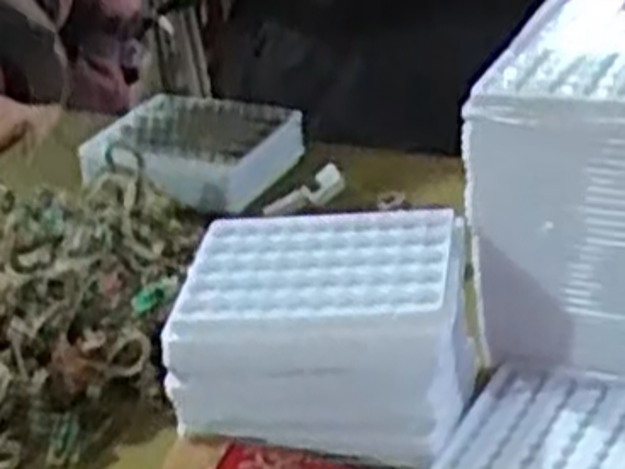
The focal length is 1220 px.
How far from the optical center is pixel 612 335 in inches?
22.82

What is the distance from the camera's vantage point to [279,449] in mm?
559

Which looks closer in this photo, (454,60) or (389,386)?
(389,386)

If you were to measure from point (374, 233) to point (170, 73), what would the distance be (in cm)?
176.5

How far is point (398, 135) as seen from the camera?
117.0cm

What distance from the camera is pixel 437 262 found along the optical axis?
1.798 ft

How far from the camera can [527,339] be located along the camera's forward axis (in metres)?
0.604

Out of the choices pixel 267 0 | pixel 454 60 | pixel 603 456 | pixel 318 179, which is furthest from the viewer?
pixel 267 0

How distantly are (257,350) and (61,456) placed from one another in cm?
12.5

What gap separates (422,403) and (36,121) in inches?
20.94

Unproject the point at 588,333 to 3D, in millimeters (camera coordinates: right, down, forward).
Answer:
(133, 48, 582)

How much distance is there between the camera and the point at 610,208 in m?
0.538

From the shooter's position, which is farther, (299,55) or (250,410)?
(299,55)

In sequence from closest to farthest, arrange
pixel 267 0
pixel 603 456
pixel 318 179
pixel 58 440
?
pixel 603 456 < pixel 58 440 < pixel 318 179 < pixel 267 0

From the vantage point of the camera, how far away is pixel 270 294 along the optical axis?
54.9 centimetres

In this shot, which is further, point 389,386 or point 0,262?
point 0,262

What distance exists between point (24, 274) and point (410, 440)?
0.216m

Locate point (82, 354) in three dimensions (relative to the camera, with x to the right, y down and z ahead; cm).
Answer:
(-11.6, 6.1, 63.4)

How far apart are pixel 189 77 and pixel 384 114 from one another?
119.3cm

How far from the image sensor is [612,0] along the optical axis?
1.960 feet

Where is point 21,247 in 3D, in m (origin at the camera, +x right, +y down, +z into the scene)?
(-0.150, 0.007, 0.647)

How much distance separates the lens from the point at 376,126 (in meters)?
1.175

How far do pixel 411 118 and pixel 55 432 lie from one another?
0.593 metres
